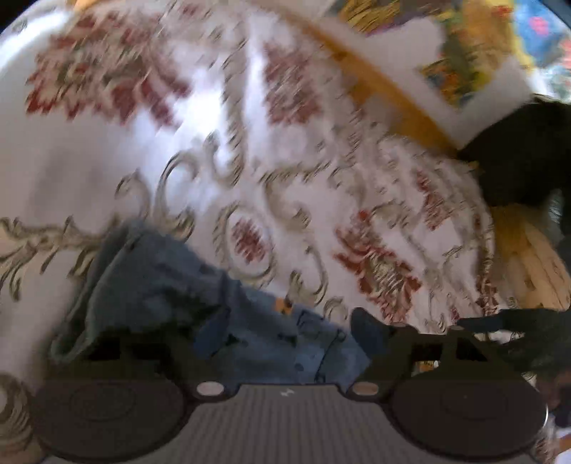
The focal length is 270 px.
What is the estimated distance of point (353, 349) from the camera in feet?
0.632

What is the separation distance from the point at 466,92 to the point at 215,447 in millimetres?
966

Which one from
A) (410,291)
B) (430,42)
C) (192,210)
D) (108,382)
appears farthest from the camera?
(430,42)

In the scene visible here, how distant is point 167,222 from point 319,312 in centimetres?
14.9

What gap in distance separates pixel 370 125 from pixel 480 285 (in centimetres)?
45.3

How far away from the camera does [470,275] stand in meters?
0.475

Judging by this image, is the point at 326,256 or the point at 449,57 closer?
the point at 326,256

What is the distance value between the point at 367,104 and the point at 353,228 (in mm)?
449

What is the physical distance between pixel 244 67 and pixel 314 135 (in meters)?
0.140

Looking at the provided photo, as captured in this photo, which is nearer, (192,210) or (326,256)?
(192,210)

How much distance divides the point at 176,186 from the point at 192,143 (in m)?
0.044

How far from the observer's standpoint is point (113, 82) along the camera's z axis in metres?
0.115

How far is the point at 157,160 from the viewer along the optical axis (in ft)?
0.507

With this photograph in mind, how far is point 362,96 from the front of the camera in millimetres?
586

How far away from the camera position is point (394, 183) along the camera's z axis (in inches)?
17.61

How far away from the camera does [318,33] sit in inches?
17.85

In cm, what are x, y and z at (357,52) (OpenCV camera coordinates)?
(17.2, -48.7, 51.2)

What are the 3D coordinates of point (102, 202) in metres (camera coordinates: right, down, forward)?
(-0.098, -0.024, 0.114)

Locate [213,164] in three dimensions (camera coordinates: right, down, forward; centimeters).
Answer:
(-6.5, -7.3, 21.7)

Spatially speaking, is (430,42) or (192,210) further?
(430,42)

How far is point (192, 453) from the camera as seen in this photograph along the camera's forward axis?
3.8 centimetres

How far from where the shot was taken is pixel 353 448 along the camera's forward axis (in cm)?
4.0

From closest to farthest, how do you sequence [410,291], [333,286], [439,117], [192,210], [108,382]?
[108,382] < [192,210] < [333,286] < [410,291] < [439,117]
